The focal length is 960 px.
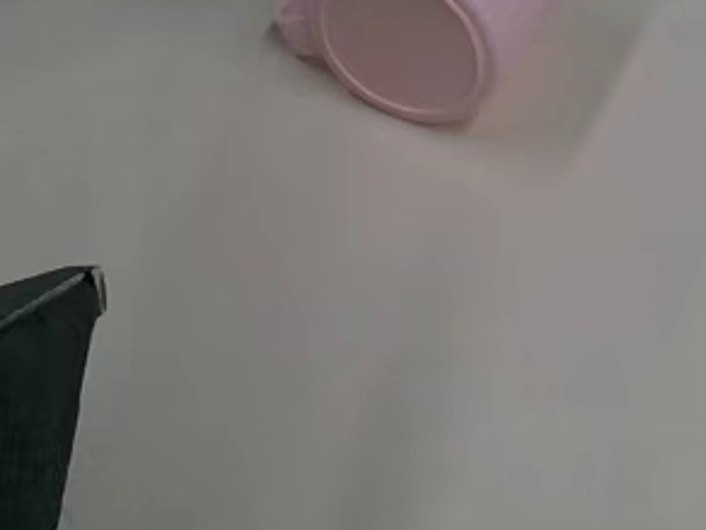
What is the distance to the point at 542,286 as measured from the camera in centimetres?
31.1

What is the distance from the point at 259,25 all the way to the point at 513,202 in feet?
0.41

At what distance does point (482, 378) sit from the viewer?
28.9cm

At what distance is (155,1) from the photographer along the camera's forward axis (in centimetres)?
38.1

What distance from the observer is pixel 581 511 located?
10.39 inches

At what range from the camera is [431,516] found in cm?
26.3

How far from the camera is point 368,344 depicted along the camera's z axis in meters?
0.29

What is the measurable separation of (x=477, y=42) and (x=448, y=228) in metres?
0.06

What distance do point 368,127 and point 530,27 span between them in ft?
0.23

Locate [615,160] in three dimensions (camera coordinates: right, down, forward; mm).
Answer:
(96, -38, 347)

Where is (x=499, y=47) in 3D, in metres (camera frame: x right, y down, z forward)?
(0.049, -0.073, 0.314)

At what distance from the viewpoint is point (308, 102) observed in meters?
0.36

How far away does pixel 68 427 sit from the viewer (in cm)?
9.4

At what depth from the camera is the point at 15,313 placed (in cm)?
8.2

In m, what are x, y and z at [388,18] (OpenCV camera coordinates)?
(0.012, -0.085, 0.324)
